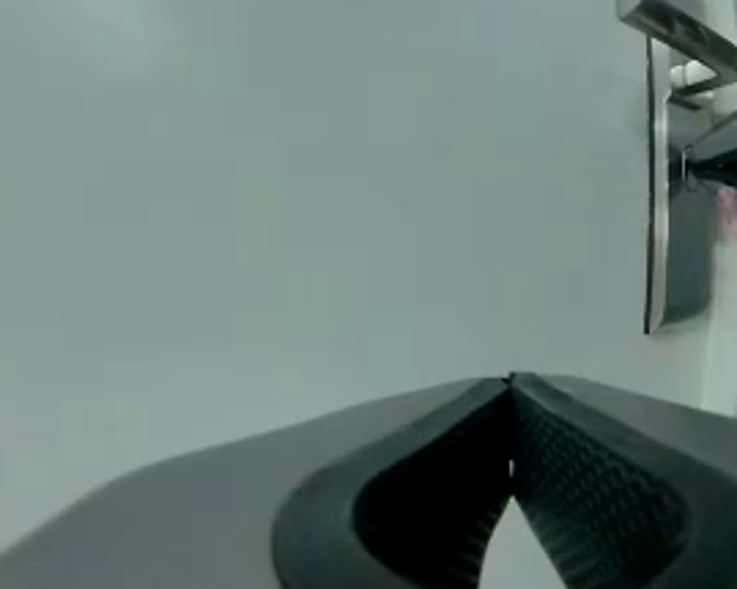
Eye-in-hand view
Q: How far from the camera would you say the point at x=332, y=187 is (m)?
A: Approximately 0.204 m.
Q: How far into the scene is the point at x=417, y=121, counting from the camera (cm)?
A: Around 20.6 cm.
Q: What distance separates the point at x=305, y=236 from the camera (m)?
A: The point at x=305, y=236 sits about 0.206 m away.
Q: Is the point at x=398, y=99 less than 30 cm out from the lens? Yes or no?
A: yes
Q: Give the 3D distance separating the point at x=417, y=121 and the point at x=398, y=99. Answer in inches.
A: Around 0.6 in, point to point.
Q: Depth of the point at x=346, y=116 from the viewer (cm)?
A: It's 19.9 cm away.
